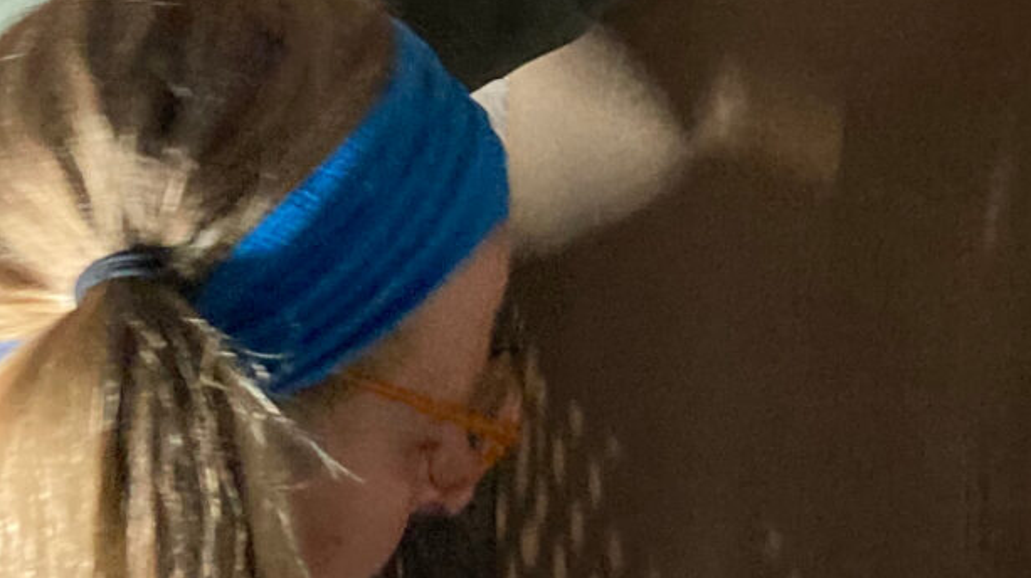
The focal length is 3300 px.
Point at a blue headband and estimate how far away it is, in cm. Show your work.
Pixel: (350, 232)
Edge pixels: (221, 335), (488, 123)
Apparent span = sqrt((488 - 221)^2 + (335 - 123)^2) = 341 px
True span: about 12.1 cm
Depth = focal length * true span / apparent span = 3300 * 12.1 / 341 = 117.1 cm
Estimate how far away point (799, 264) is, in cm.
135.9
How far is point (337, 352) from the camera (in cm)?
116.7
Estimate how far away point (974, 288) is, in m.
1.222
